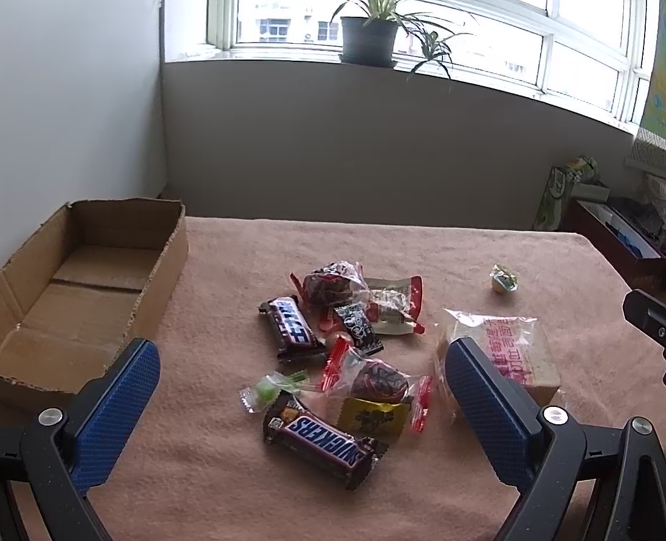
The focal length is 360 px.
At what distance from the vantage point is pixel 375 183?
0.894 metres

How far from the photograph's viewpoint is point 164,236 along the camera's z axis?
37.4 centimetres

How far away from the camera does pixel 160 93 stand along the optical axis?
2.251 feet

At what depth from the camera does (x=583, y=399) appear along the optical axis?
26.2 cm

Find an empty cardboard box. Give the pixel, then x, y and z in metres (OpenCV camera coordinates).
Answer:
(78, 300), at (-0.257, 0.037, 0.295)

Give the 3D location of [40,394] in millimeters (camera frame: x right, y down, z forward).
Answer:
(-176, 82, 154)

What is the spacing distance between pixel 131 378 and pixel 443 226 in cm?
99.1

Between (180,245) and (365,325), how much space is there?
7.95 inches

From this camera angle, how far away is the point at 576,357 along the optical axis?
1.000 feet

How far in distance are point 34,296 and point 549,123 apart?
46.62 inches

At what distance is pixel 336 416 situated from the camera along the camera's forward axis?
0.793 feet

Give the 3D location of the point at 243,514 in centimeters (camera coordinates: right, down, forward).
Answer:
(-5.1, 15.3, 17.8)

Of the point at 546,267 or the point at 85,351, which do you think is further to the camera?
the point at 546,267

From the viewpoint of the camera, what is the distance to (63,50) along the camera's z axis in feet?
0.999

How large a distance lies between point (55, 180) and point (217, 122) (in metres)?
0.476

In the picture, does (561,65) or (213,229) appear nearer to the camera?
(213,229)

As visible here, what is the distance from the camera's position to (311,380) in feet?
0.894

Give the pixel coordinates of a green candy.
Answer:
[267,390]

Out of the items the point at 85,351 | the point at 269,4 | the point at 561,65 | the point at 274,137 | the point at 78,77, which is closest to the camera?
the point at 85,351
